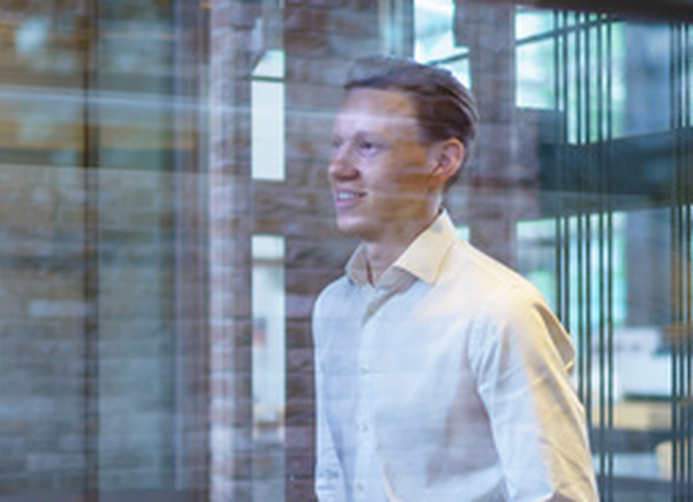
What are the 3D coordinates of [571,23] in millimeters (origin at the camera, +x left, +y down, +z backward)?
(-393, -402, -2729)

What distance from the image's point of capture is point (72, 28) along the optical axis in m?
2.29

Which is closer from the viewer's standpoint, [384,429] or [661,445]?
[384,429]

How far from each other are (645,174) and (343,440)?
0.83m

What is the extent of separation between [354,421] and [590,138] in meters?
0.75

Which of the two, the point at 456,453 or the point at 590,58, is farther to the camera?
the point at 590,58

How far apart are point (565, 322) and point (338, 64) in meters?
0.60

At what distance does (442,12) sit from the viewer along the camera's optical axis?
8.58 feet

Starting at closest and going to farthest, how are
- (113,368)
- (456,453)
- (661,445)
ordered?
(456,453) < (113,368) < (661,445)

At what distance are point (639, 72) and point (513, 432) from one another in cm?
109

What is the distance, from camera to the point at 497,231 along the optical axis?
257cm

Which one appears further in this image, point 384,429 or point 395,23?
point 395,23

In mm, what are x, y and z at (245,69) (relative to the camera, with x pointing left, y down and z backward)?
(167, -297, -2461)

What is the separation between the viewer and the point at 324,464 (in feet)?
7.91

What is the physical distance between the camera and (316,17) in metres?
2.53

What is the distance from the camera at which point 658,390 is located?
2812 millimetres

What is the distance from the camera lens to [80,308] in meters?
2.32

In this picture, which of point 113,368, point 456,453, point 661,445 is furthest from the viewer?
point 661,445

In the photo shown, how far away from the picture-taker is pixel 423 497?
2003 mm

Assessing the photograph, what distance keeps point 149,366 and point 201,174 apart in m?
0.32

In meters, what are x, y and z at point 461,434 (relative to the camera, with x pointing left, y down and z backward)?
(-0.15, 0.24, -1.99)

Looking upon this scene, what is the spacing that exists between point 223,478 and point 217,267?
345 millimetres

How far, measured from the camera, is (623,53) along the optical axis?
2792 mm
